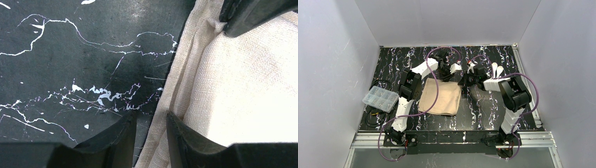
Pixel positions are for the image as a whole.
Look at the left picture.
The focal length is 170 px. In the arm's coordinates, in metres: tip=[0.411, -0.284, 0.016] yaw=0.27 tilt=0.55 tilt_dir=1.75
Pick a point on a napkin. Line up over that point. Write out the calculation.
Napkin: pixel (256, 87)
Where the gripper would land: (150, 112)
Gap right in the picture ≈ 0.088 m
Gap up in the picture ≈ 0.024 m
Picture right, in the arm's axes = (cos(yaw), sin(yaw)) = (cos(0.27), sin(0.27)) = (0.964, 0.267)
Picture up, in the arm's axes = (-sin(yaw), cos(yaw)) = (-0.267, 0.964)
Move = gap right × picture right + gap up × picture up = 0.088 × (0.964, 0.267) + 0.024 × (-0.267, 0.964) = (0.078, 0.047) m
Target = tip + move = (0.411, -0.284) + (0.078, 0.047) = (0.489, -0.237) m
Distance to move = √(0.078² + 0.047²) = 0.091 m
Lined up before moving (within 0.02 m)? 0.091 ≥ 0.02, so no
